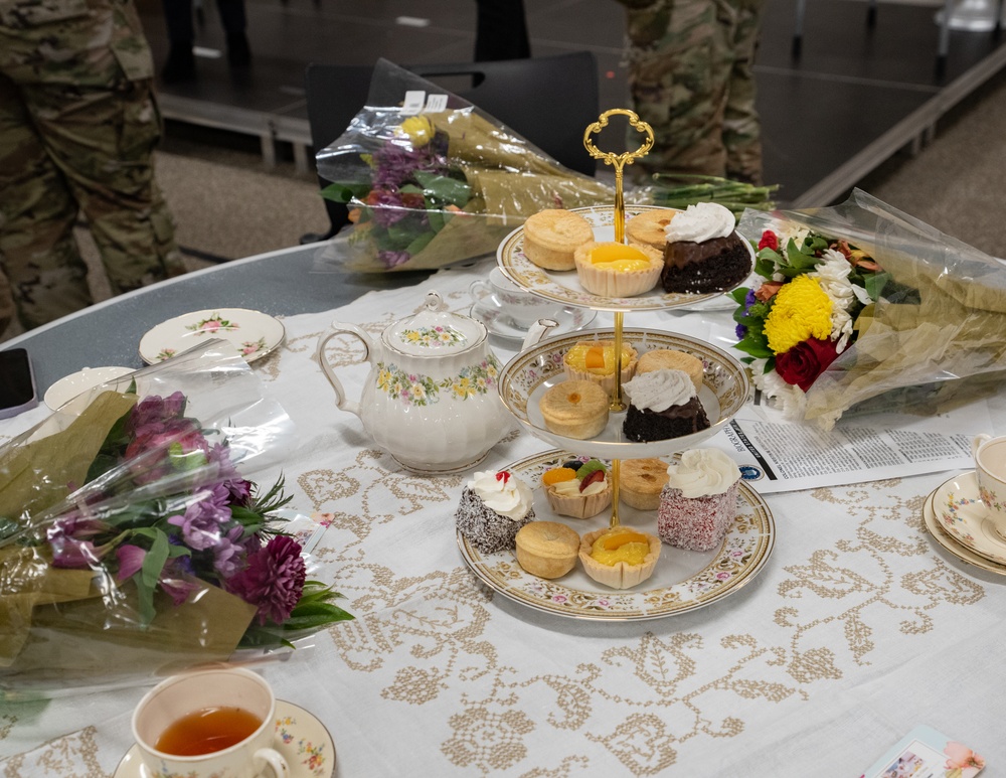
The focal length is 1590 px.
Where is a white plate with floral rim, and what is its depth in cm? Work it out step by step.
Position in the image: (650, 596)
Edges: (466, 560), (768, 557)
Size in the image = sqrt((768 - 466)^2 + (560 - 557)^2) = 302 px
Actual size ≈ 25.0 cm
Distance = focal length * actual size / size in the image = 1590 * 25.0 / 302 = 131.6 cm
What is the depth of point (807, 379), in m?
1.50
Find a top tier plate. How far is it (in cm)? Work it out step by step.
Position in the image: (570, 280)
Edges: (496, 258), (739, 284)
Size in the image = sqrt((739 - 496)^2 + (284 - 258)^2) = 244 px
Actual size ≈ 19.8 cm
Distance = focal length * actual size / size in the image = 1590 * 19.8 / 244 = 129.0 cm
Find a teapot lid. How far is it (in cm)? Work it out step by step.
Position in the image: (434, 331)
Edges: (382, 335), (485, 329)
Size in the image = sqrt((485 - 382)^2 + (335 - 329)^2) = 103 px
Actual size ≈ 9.4 cm
Distance = focal length * actual size / size in the image = 1590 * 9.4 / 103 = 145.1 cm
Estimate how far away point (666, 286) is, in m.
1.28
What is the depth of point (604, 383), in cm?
135.2
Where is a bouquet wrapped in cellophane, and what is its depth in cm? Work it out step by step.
Position in the image: (457, 180)
Edges: (320, 172), (771, 188)
Size in the image = sqrt((771 - 320)^2 + (188 - 172)^2) = 451 px
Actual size ≈ 51.9 cm
Distance = focal length * actual size / size in the image = 1590 * 51.9 / 451 = 183.0 cm
